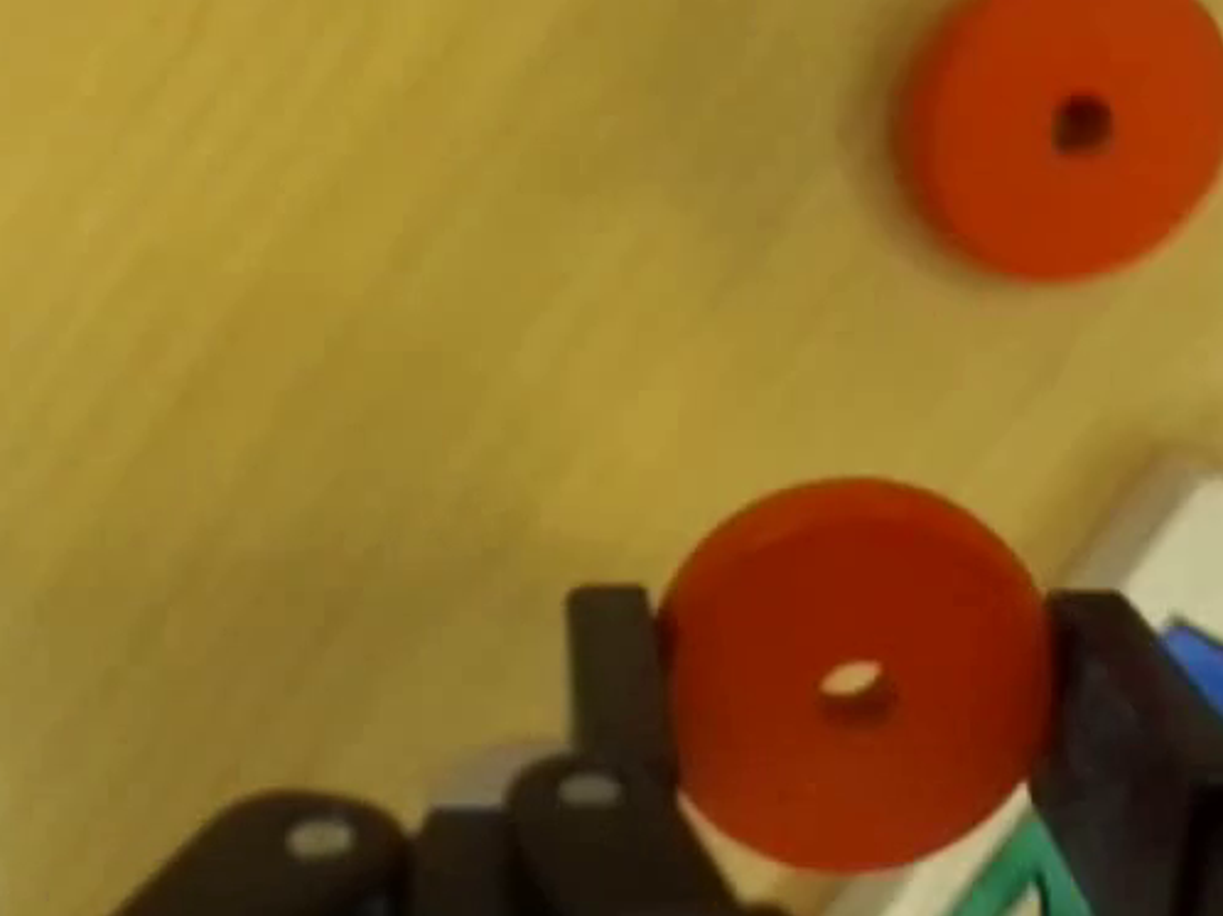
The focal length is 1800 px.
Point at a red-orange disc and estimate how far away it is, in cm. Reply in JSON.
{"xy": [853, 605], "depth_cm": 14.5}
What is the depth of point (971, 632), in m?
0.146
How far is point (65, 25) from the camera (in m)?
0.192
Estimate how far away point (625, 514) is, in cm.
22.3
